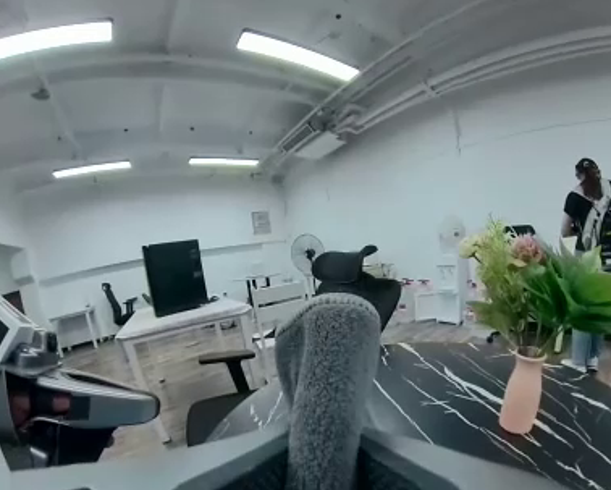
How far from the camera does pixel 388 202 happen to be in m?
3.56

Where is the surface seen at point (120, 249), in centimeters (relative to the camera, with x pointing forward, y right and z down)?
(421.6, -355.4, -7.0)

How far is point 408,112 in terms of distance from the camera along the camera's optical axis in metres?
3.22

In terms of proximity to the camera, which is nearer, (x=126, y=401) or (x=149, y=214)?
(x=126, y=401)

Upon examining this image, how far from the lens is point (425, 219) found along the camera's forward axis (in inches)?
119.35

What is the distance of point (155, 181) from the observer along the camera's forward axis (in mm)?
4665

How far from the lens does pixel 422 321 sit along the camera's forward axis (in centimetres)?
286.6

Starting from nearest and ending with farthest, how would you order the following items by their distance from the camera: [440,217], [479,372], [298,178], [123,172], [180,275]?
[479,372] < [180,275] < [440,217] < [123,172] < [298,178]

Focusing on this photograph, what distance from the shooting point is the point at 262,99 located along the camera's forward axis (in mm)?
3548

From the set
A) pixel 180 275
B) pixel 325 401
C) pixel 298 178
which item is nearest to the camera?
pixel 325 401

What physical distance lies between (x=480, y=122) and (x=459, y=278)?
1.85 meters

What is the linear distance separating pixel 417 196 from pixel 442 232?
62.6cm

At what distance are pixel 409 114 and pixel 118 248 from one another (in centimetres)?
537.9

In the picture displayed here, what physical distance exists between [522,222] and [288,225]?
4.70 meters

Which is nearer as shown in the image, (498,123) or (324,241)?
(498,123)

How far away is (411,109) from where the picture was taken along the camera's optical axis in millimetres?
3172

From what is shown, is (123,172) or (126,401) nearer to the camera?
(126,401)

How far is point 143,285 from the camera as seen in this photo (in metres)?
4.33

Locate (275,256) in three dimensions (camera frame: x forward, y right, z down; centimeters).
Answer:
(568.0, -69.3, 25.0)

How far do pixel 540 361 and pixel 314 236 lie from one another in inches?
188.15

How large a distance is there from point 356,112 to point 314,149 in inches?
42.88

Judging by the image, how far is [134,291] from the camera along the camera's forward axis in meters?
4.24

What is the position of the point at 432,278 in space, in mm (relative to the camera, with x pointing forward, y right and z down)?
(2890, 1637, 386)
